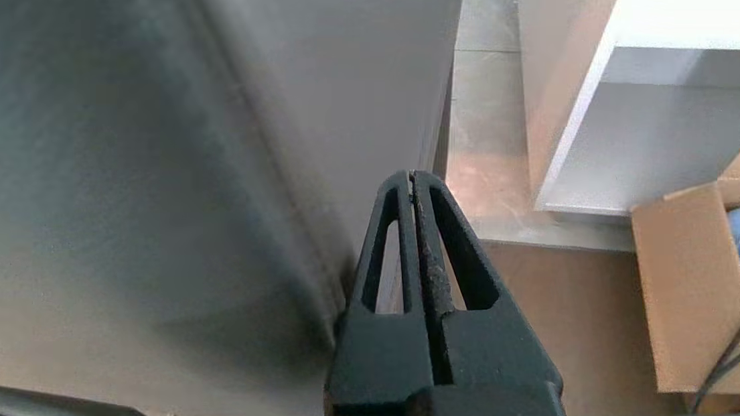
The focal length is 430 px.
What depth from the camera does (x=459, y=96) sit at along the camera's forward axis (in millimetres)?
1101

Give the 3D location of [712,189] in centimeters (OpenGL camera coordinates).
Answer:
(51.3, 2.8, -63.2)

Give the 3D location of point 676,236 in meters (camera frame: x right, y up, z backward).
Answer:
(0.457, -0.042, -0.635)

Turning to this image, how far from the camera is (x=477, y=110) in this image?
1.07 m

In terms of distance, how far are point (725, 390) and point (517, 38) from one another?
39.57 inches

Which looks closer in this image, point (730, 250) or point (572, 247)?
point (730, 250)

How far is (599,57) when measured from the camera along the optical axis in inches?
19.63

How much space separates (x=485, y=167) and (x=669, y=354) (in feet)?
1.68

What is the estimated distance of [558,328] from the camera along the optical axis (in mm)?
757

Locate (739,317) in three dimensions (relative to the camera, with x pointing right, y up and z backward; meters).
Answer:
(0.457, -0.136, -0.525)

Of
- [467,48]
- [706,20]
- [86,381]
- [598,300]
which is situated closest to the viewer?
[86,381]

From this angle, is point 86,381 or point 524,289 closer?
point 86,381

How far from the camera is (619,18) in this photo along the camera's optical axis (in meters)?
0.46

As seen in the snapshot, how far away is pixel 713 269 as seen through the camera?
1.885 feet

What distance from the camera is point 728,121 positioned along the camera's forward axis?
81.8cm

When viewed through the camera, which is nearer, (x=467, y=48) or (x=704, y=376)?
(x=704, y=376)

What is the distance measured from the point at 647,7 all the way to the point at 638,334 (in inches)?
21.07

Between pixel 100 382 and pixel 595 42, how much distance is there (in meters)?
0.56

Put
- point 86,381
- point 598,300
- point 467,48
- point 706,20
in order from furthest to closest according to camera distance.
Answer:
1. point 467,48
2. point 598,300
3. point 706,20
4. point 86,381

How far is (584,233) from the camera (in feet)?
2.78

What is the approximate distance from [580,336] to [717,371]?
9.69 inches

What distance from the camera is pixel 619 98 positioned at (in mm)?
885

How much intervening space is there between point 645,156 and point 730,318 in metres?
0.36
